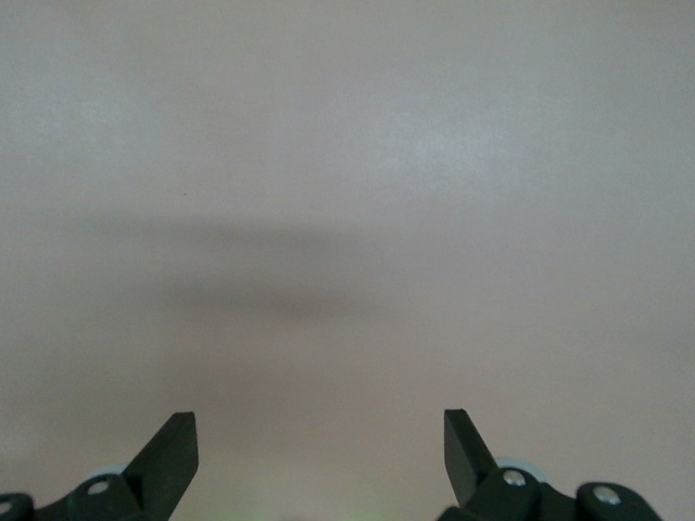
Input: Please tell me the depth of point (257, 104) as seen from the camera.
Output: 546 mm.
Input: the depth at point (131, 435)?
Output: 639 mm.
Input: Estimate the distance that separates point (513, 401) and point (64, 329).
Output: 664 mm.
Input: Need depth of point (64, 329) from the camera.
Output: 613 mm.
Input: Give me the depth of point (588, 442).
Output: 610 mm.
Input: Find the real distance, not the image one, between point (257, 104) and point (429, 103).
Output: 222 mm.
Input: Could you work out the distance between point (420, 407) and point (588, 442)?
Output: 251 mm.
